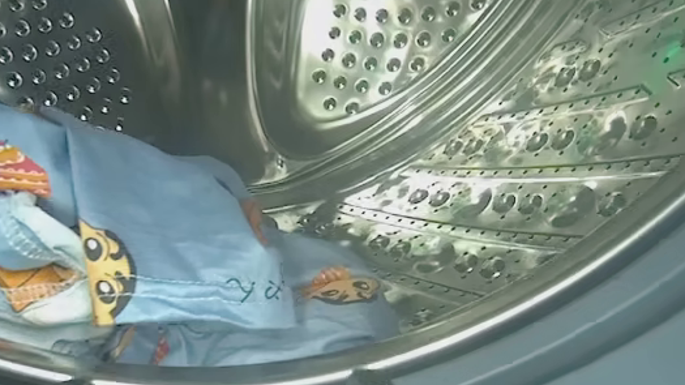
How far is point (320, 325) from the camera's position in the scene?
9.11 inches

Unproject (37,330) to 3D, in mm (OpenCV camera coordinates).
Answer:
(-103, 47, 200)

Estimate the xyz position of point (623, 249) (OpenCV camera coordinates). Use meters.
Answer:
(0.079, 0.017, 0.193)

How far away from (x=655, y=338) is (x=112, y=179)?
0.174 m

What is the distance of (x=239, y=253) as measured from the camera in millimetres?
225

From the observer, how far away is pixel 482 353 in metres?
0.198

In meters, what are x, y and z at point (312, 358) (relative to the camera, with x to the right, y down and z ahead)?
(-0.010, 0.059, 0.220)

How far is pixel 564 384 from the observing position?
0.583ft

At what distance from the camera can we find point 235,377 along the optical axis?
20.7cm

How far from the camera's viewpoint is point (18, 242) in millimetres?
201

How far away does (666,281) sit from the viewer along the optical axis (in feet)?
0.588

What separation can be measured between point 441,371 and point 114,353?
10.9cm

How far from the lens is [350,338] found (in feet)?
0.755

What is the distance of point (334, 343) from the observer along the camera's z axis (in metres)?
0.228
